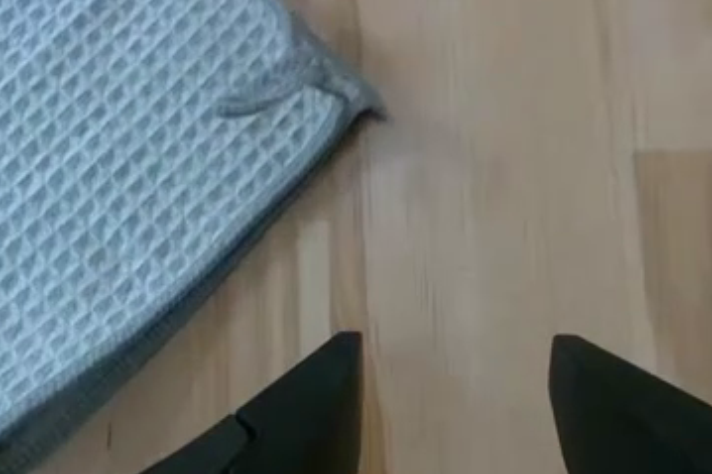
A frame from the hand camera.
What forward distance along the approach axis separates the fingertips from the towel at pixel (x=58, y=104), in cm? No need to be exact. 11
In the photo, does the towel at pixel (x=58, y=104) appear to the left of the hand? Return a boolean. true
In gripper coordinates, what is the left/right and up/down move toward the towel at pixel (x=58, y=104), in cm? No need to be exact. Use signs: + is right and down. [-12, -3]
